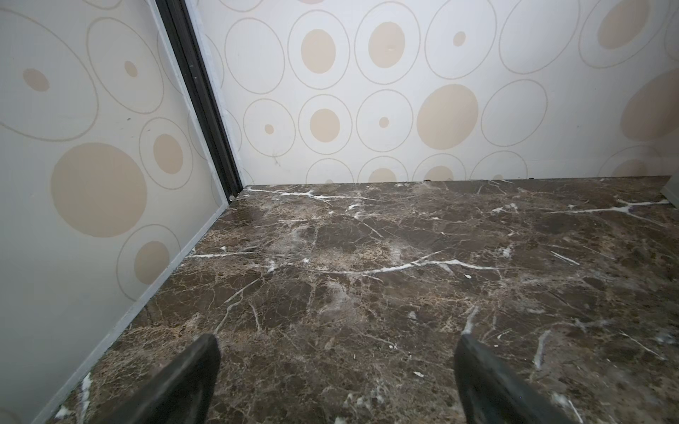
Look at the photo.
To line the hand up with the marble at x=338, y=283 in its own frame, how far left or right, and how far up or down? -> right 5 mm, down 101 mm
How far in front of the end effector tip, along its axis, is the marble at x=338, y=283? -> 145 mm
